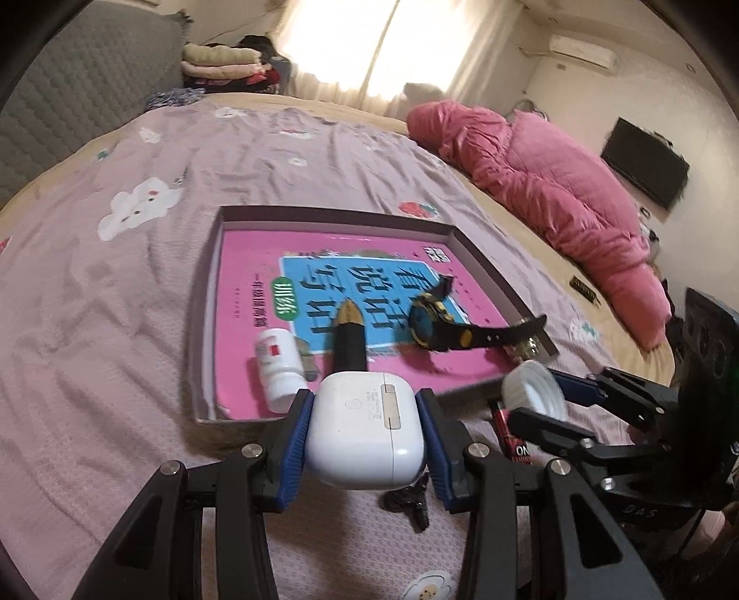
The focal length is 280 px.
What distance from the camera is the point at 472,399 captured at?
0.685 ft

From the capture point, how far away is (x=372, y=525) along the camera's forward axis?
0.436 ft

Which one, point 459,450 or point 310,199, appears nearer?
point 459,450

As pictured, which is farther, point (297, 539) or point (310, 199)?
point (310, 199)

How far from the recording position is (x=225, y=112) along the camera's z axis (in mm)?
584

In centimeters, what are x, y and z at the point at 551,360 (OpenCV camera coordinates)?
(17.6, 3.5, 22.7)

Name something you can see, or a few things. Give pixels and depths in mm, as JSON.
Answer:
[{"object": "black hair clip", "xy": [408, 501], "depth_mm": 145}, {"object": "black lighter", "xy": [350, 343], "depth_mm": 184}, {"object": "small white bottle", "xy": [277, 365], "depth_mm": 152}, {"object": "pink quilt", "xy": [545, 193], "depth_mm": 639}, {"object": "shallow grey box", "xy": [324, 215], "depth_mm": 294}, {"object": "white earbud case", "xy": [364, 432], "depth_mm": 91}]

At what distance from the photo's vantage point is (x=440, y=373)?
0.712 ft

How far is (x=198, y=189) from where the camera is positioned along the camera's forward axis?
1.011 ft

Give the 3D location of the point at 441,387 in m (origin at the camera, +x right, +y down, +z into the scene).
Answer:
(0.057, 0.050, 0.207)

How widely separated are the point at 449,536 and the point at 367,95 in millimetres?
2983

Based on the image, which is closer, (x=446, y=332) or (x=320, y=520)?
(x=320, y=520)

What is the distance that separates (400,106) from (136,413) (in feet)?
10.186

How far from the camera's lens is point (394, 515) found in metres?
0.140

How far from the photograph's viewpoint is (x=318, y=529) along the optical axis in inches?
4.85

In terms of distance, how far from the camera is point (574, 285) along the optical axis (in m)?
0.501

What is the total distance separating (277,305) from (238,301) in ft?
0.104

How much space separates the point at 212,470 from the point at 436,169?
751 millimetres
